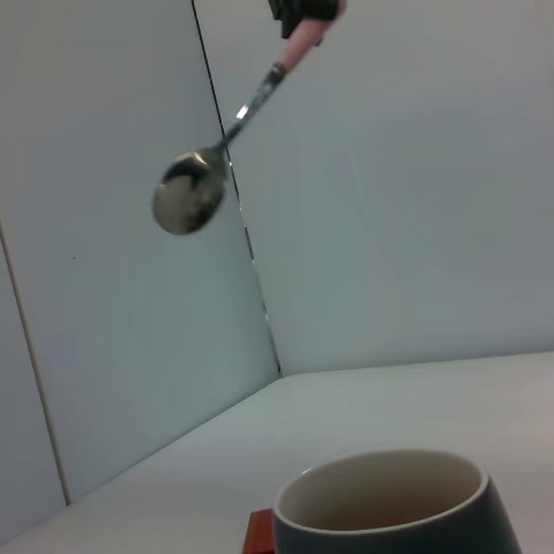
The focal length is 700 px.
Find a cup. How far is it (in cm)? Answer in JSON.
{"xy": [391, 508], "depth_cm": 26.8}
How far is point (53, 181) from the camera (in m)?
0.668
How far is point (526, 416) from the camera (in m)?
0.555
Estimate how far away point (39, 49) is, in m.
0.681
